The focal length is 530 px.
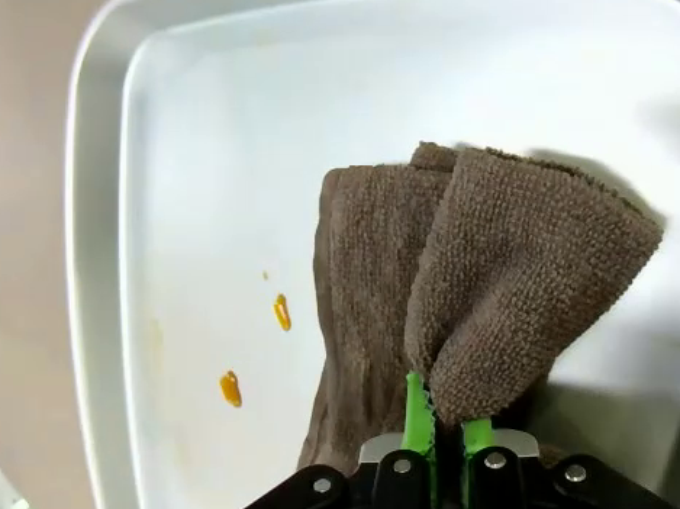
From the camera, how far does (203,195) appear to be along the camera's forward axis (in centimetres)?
22.3

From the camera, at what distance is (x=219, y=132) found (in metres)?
0.214

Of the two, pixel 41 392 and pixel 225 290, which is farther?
pixel 41 392

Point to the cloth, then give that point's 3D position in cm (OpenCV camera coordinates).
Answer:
[508,263], at (4.0, 0.2, 12.1)

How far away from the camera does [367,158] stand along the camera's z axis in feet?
0.570

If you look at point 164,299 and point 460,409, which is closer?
point 460,409

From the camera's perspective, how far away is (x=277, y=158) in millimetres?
197

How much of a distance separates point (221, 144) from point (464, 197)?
0.124 metres

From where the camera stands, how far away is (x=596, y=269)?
11.2 cm

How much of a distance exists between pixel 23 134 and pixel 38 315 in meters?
0.135

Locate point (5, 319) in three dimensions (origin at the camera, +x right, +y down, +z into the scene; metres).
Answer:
(-0.298, 0.059, 0.405)

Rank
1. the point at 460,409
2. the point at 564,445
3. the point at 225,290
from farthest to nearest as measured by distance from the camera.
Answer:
the point at 225,290
the point at 564,445
the point at 460,409

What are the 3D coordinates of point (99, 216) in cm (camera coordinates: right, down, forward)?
(-12.6, -2.0, 25.8)

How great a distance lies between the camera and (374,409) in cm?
15.9

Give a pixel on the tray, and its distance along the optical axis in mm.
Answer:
(103, 176), 255 mm

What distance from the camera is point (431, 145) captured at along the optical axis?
0.491 ft

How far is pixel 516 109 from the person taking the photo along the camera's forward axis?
5.61 inches

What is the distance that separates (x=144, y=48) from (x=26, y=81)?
0.163 meters

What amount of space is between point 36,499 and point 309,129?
0.510 metres
